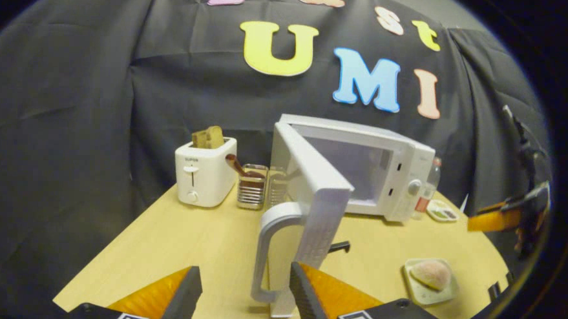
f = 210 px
| further back: pixel (250, 245) or pixel (301, 288) | pixel (250, 245) |
| line length pixel (412, 148) to pixel (301, 288) | 51.8 cm |
| pixel (367, 285) z-depth | 31.1 cm |
| pixel (177, 230) camera distance | 40.8 cm |
| pixel (412, 148) z-depth | 47.7 cm |
| pixel (367, 285)–pixel (251, 131) distance | 77.0 cm |
